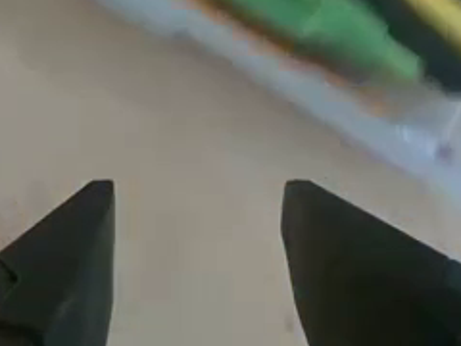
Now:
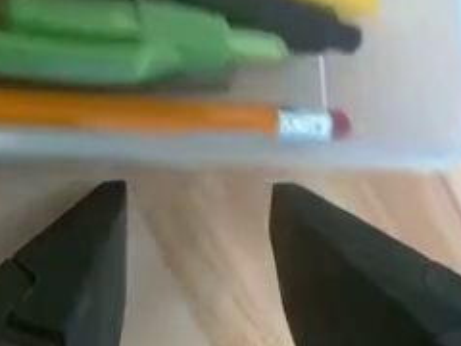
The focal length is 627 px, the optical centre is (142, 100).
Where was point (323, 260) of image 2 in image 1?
on the gripper
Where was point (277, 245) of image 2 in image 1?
on the gripper
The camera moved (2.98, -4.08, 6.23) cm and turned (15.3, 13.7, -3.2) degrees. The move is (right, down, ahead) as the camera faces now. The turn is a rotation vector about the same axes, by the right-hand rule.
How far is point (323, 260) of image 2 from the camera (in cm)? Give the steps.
In image 1: it moves with the camera, so can't triangulate
Depth by eye ≈ 8.2 cm
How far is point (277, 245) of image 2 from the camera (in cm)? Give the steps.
In image 1: it moves with the camera, so can't triangulate
Depth by eye ≈ 10.1 cm
